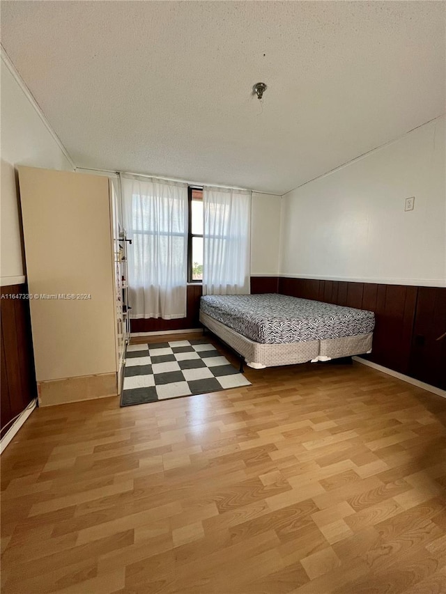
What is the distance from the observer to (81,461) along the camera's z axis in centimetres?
133

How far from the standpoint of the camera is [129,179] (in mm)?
3436

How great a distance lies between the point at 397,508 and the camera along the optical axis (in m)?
1.10

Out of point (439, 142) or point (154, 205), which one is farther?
point (154, 205)

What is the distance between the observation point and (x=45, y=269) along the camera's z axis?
5.82ft

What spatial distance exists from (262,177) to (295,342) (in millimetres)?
2608

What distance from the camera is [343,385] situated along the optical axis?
90.4 inches

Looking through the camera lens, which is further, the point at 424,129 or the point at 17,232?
the point at 424,129

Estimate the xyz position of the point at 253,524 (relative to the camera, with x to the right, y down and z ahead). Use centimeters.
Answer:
(13, 99, 101)

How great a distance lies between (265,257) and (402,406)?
308 cm

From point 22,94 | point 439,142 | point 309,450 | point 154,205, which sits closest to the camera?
point 309,450

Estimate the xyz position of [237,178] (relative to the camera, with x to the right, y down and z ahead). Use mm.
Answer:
(221, -1829, 3604)

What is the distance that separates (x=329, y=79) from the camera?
169 centimetres

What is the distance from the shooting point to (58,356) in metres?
1.85

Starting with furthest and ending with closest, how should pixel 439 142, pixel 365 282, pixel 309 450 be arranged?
pixel 365 282, pixel 439 142, pixel 309 450

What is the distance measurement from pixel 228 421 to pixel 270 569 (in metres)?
0.86

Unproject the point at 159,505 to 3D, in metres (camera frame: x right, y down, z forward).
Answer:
(-0.29, 0.98, 1.09)

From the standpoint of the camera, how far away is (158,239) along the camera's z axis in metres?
3.63

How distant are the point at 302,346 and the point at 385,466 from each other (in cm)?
106

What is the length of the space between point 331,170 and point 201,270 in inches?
95.7

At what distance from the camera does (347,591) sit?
0.81 meters

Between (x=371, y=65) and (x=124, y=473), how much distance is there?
2956 mm
